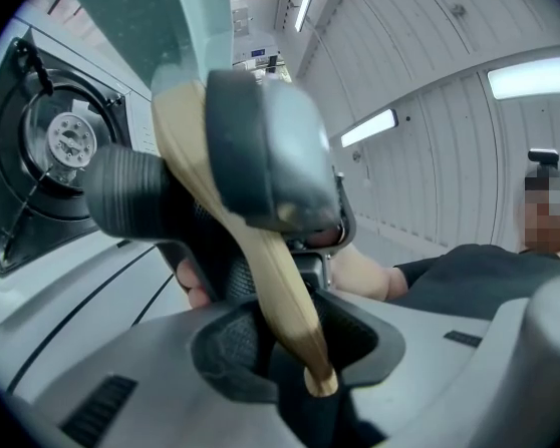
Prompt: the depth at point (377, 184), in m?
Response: 2.23 m.

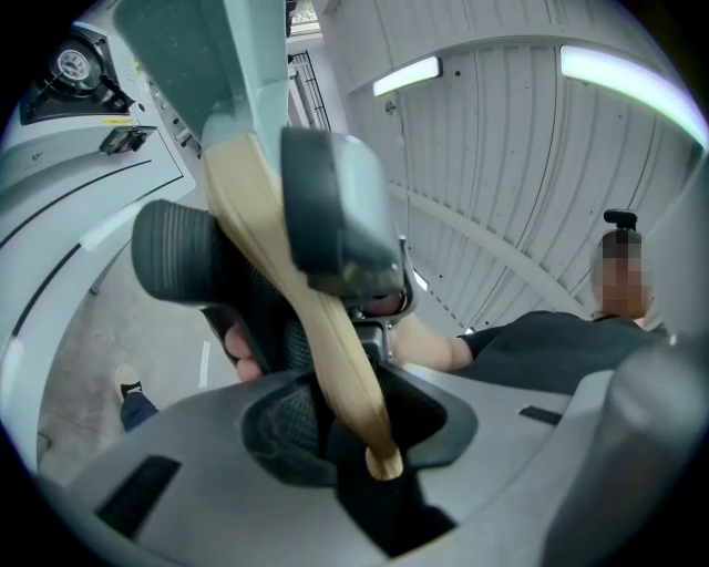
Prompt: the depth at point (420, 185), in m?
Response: 2.31 m.

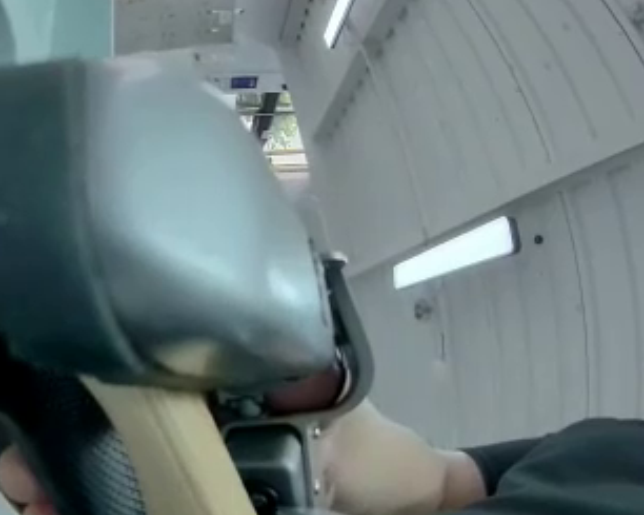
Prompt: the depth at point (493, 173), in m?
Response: 2.18 m.

